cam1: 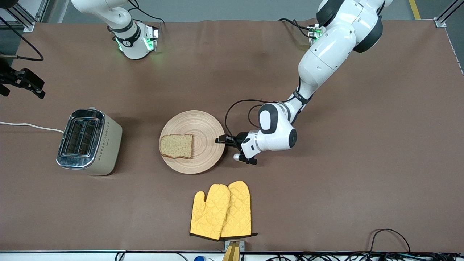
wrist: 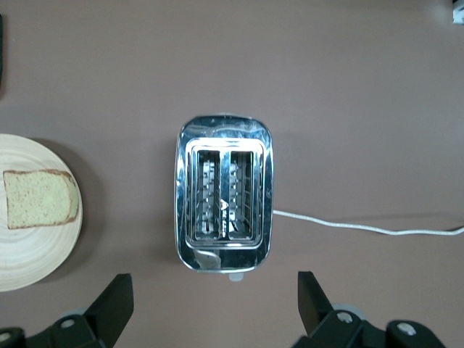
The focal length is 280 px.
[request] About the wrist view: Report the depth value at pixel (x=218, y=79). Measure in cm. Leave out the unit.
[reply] 61.3
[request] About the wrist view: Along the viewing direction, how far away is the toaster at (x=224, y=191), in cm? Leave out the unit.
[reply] 43.6
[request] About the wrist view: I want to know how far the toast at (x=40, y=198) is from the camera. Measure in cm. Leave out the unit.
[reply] 54.1
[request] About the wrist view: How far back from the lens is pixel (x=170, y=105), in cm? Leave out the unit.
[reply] 60.4
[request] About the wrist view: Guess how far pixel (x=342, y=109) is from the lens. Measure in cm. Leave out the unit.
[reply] 64.0
